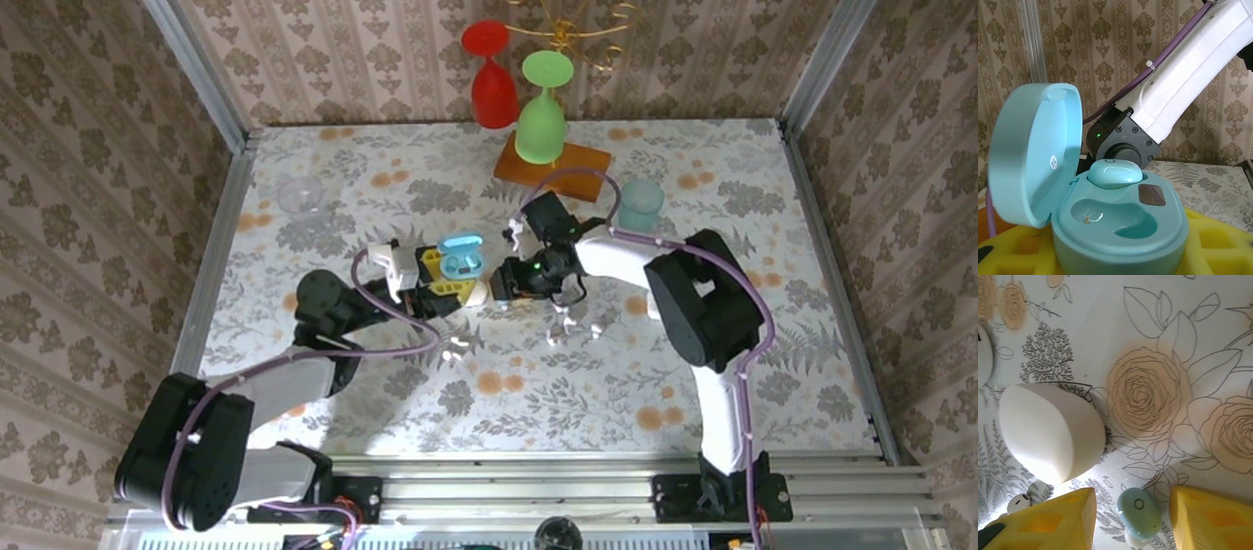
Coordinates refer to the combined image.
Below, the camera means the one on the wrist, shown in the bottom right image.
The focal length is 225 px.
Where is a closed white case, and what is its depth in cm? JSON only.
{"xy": [1049, 432], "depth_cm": 9.2}
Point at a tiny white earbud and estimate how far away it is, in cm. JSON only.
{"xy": [1018, 503], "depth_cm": 15.8}
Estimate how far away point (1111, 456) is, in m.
0.109
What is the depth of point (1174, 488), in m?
0.089
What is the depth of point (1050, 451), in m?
0.093
